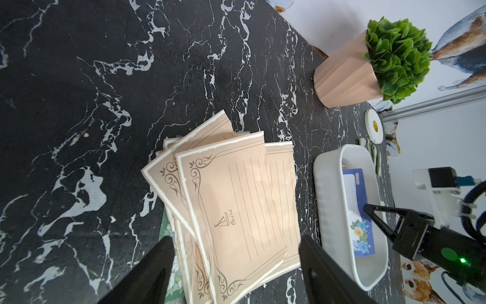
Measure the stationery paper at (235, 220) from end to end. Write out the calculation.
Physical size: about 18.6 cm
Edge pixels: (218, 142), (251, 289)
Size in the image = sqrt((251 - 218)^2 + (289 - 142)^2) = 151 px
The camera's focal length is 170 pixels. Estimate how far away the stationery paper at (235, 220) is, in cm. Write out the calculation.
Depth = focal length * physical size / size in the image = 170 * 18.6 / 151 = 20.9 cm
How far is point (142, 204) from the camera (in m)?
0.182
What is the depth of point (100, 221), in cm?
16.0
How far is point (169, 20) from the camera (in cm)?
23.1
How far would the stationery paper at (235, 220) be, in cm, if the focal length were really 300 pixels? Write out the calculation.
Depth = focal length * physical size / size in the image = 300 * 18.6 / 151 = 37.0 cm
